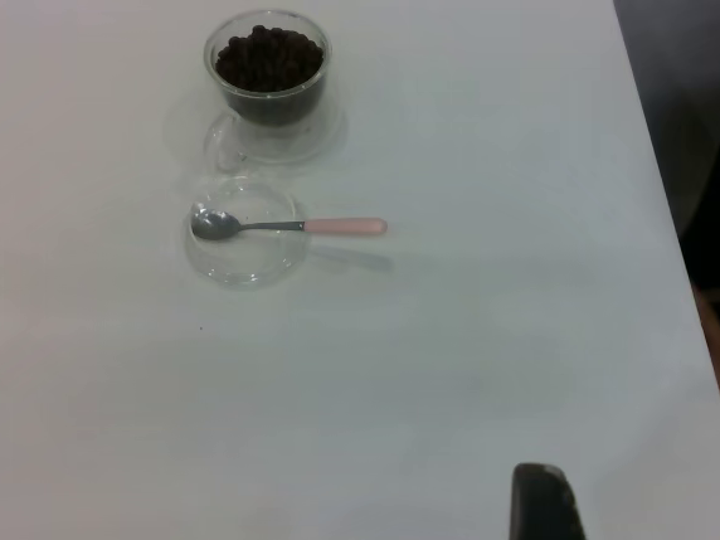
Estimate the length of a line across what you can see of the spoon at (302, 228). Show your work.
Actual size ≈ 13.4 cm
Endpoints: (191, 223), (381, 233)
Size in the image = √((381 − 191)² + (233 − 223)²) = 190 px
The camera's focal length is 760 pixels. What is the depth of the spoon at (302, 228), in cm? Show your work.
Distance from the camera = focal length × actual size / size in the image = 760 × 13.4 / 190 = 53.6 cm
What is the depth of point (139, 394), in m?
0.483
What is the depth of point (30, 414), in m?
0.473
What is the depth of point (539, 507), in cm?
10.7
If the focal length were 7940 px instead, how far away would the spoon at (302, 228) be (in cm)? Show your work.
Distance from the camera = focal length × actual size / size in the image = 7940 × 13.4 / 190 = 560.0 cm
